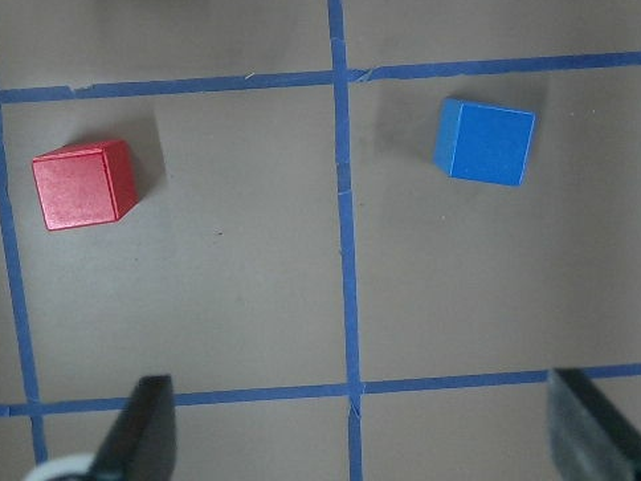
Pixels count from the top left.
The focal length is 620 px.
1. If the image were rotated 180 degrees, which side would the red block at (x=86, y=182) be on, right or left?
(A) left (B) right
B
2. When the red block at (x=86, y=182) is dragged toward the photo's centre, which side of it leads, left or right?
(A) left (B) right
B
